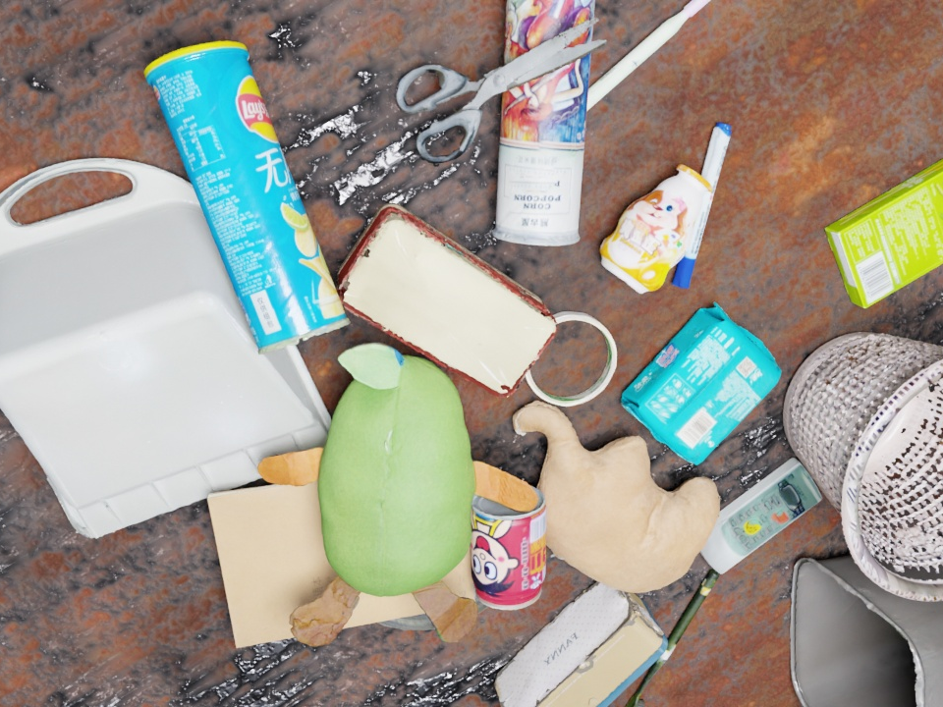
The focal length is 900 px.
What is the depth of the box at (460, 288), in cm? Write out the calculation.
Edge pixels: (354, 246), (532, 365)
Real span across the line of sight ≈ 17.3 cm
Apparent span = √((532 − 354)² + (365 − 246)²) = 214 px
Depth = focal length × real span ÷ apparent span = 900 × 17.3 ÷ 214 = 72.8 cm
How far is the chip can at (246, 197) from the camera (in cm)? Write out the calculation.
Edge pixels: (188, 45), (299, 340)
Real span across the line of sight ≈ 22.6 cm
Apparent span = √((299 − 188)² + (340 − 45)²) = 315 px
Depth = focal length × real span ÷ apparent span = 900 × 22.6 ÷ 315 = 64.6 cm
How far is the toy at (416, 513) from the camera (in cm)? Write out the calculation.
Edge pixels: (340, 354), (340, 632)
Real span across the line of sight ≈ 22.3 cm
Apparent span = 632 − 354 = 278 px
Depth = focal length × real span ÷ apparent span = 900 × 22.3 ÷ 278 = 72.2 cm
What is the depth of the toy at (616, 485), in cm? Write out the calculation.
Edge pixels: (511, 418), (709, 538)
Real span across the line of sight ≈ 21.2 cm
Apparent span = √((709 − 511)² + (538 − 418)²) = 232 px
Depth = focal length × real span ÷ apparent span = 900 × 21.2 ÷ 232 = 82.2 cm
